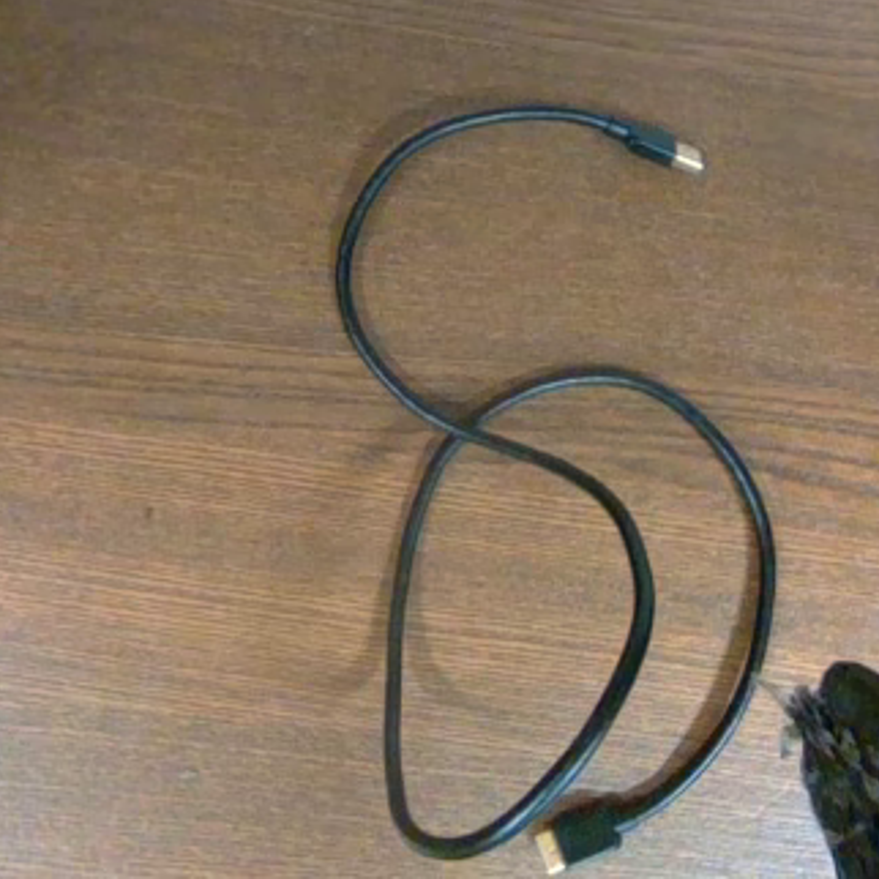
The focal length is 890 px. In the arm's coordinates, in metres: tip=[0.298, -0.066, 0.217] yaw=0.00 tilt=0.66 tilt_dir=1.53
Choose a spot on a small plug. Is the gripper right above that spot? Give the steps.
Small plug: at (580, 836)
Where the gripper would land: (380, 613)
Gap right in the picture ≈ 0.069 m
Gap up in the picture ≈ -0.074 m
Picture right, in the arm's axes = (cos(yaw), sin(yaw)) = (cos(0.00), sin(0.00)) = (1.000, 0.000)
Picture up, in the arm's axes = (-sin(yaw), cos(yaw)) = (0.000, 1.000)
Move = gap right × picture right + gap up × picture up = 0.069 × (1.000, 0.000) + (-0.074) × (0.000, 1.000) = (0.069, -0.074) m
Goal = tip + move = (0.298, -0.066) + (0.069, -0.074) = (0.367, -0.140) m
Distance to move = √(0.069² + (-0.074)²) = 0.101 m
Lined up (within 0.02 m)? 0.101 ≥ 0.02, so no
